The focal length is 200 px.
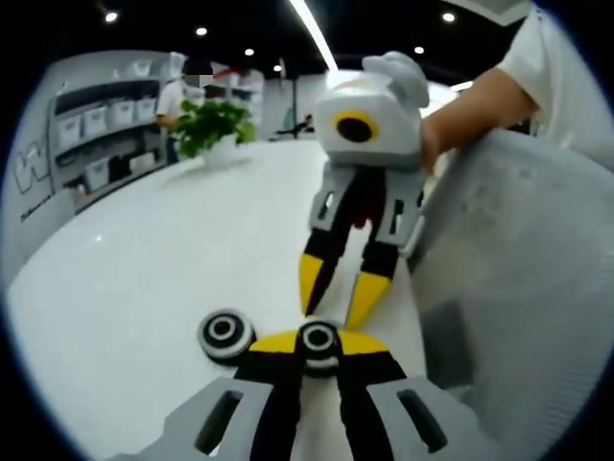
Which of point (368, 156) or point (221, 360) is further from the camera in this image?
point (368, 156)

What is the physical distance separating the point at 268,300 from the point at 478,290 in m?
0.196

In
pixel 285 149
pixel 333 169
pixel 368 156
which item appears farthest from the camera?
pixel 285 149

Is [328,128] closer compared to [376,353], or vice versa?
[376,353]

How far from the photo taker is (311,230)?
165 mm

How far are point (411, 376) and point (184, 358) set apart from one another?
0.167 meters

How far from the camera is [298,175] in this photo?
1.812 feet

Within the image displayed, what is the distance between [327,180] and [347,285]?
99 millimetres

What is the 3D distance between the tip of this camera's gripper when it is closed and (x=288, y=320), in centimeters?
4.7

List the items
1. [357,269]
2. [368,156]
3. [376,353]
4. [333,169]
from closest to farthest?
[376,353] < [368,156] < [333,169] < [357,269]

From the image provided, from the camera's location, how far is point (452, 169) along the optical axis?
0.205 metres

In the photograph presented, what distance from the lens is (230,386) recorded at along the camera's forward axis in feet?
0.168

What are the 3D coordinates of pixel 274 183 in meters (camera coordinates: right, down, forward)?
(-0.095, -0.130, 0.483)

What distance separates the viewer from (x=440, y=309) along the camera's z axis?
0.577ft

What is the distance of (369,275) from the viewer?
0.131 metres

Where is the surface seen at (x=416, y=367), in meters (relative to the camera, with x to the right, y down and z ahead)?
(0.074, 0.094, 0.112)

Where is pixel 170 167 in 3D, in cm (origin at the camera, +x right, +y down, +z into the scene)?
(-85.9, -41.7, 95.4)

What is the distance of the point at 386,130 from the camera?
0.357 feet

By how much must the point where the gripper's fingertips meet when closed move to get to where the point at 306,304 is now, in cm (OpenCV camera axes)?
(-0.9, -0.7, 3.5)

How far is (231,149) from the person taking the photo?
2.304ft

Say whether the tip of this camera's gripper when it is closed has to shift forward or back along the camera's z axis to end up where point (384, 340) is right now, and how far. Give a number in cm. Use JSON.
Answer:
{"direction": "forward", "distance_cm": 2.1}

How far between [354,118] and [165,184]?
0.746 meters

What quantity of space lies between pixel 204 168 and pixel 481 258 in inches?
36.50

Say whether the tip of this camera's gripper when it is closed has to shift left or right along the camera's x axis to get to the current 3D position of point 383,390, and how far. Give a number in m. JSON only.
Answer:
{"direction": "right", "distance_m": 0.019}

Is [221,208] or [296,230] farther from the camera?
[221,208]

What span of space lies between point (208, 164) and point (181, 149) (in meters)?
0.133

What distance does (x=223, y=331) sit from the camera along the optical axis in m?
0.121
